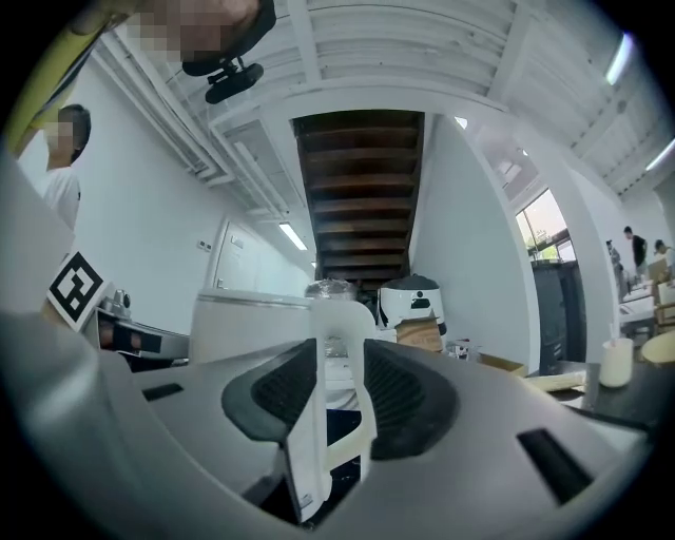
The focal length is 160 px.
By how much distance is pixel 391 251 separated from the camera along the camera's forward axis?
7.316 feet

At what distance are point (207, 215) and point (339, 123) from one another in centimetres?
204.5

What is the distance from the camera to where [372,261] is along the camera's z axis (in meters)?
2.334

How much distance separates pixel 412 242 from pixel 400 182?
0.867 m

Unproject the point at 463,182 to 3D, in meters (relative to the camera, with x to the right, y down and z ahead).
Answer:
(0.956, -0.650, 0.956)

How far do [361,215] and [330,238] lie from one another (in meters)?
0.560

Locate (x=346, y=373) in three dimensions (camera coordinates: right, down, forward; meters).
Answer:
(0.044, 0.640, 0.853)

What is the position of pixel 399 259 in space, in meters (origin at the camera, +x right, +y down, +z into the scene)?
(0.898, -0.113, 2.298)

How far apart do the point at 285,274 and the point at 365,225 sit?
273.1 centimetres

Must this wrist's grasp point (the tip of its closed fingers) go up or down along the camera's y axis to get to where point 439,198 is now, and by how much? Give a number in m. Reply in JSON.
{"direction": "up", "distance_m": 0.735}

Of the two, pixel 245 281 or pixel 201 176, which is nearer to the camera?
pixel 201 176

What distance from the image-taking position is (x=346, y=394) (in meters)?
0.891

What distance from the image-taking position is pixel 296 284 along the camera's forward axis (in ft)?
15.060

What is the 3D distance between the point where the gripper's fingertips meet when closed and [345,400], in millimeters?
1141

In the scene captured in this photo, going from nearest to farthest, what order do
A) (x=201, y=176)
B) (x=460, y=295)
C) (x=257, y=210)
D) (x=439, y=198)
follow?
(x=460, y=295), (x=439, y=198), (x=201, y=176), (x=257, y=210)

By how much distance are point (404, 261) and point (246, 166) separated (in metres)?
2.510

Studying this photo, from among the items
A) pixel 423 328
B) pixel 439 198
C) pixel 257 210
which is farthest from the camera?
pixel 257 210

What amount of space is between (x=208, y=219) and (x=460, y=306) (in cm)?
307.1

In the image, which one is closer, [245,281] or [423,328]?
[423,328]

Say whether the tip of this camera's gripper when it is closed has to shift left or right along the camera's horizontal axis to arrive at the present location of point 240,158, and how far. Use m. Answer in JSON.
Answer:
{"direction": "left", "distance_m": 1.166}

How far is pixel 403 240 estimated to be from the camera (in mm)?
2107

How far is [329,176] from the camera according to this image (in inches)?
66.27

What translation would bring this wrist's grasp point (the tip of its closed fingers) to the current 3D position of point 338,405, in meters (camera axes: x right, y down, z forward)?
(-0.001, 0.878, 0.770)

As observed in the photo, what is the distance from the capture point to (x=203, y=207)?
171.0 centimetres

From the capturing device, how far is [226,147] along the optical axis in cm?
129.0

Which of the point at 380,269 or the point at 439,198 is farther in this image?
the point at 380,269

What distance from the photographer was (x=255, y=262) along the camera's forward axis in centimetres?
287.3
